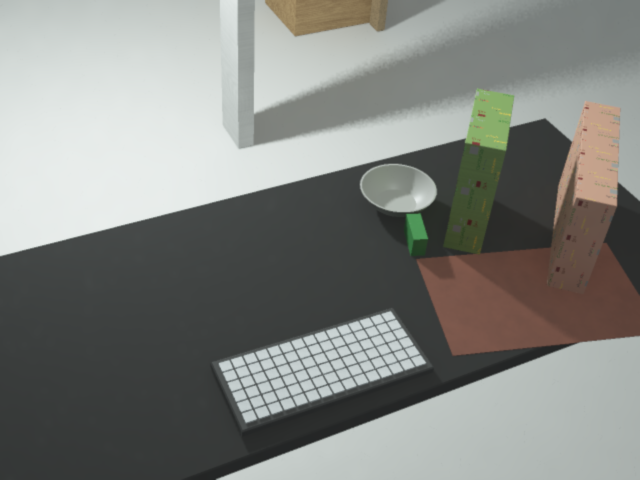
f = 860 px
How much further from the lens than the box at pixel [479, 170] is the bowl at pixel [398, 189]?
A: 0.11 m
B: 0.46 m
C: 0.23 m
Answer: C
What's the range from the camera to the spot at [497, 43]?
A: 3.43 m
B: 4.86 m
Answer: A
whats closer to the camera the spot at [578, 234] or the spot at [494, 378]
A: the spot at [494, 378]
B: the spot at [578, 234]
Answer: B
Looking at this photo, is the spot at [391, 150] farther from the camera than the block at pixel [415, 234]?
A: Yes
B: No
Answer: A
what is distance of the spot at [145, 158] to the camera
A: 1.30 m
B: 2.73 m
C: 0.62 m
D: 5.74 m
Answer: B
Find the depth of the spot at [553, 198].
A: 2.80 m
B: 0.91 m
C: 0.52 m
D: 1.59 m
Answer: D
